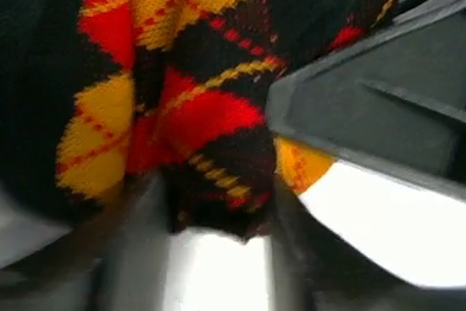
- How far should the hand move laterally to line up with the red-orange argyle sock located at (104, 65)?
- Around 0.026 m left.
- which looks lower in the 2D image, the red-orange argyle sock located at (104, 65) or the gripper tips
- The gripper tips are lower in the 2D image.
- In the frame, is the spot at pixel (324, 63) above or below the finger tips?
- In the frame, the spot at pixel (324, 63) is above the finger tips.
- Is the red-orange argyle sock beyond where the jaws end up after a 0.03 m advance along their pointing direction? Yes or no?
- no
